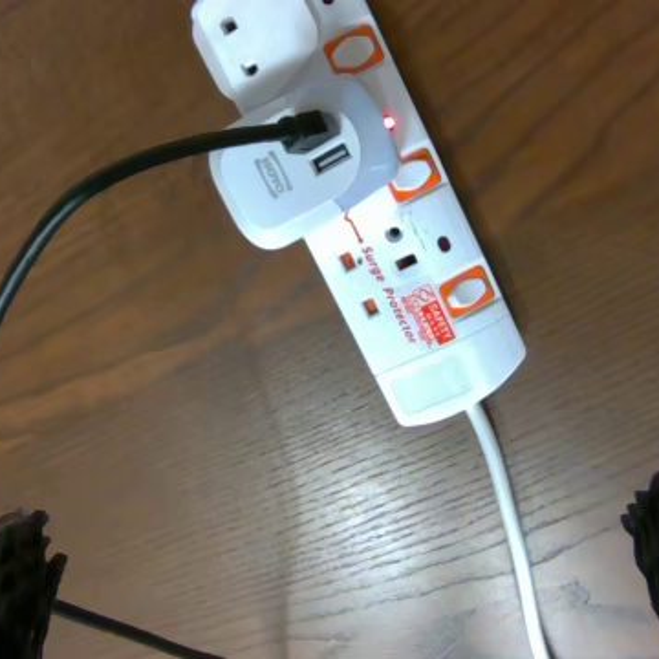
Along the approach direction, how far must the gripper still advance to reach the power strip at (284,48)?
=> 18.7 cm more.
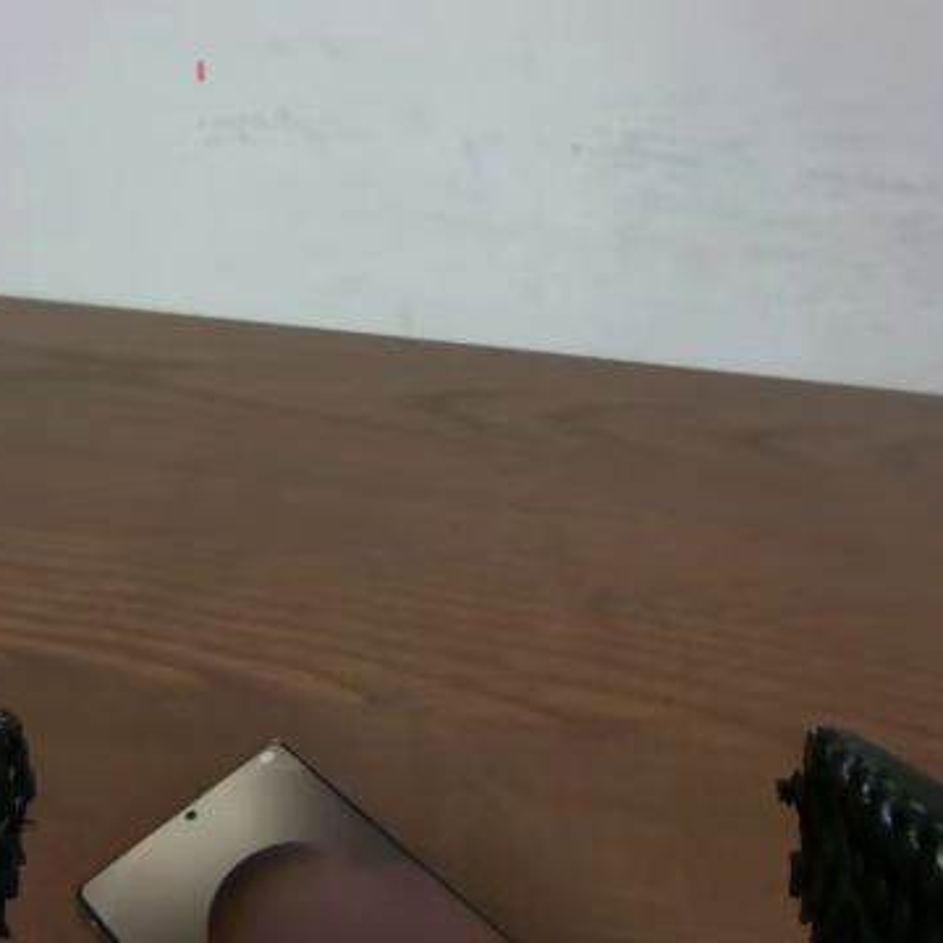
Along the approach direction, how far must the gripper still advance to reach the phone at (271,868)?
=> 10.2 cm more.
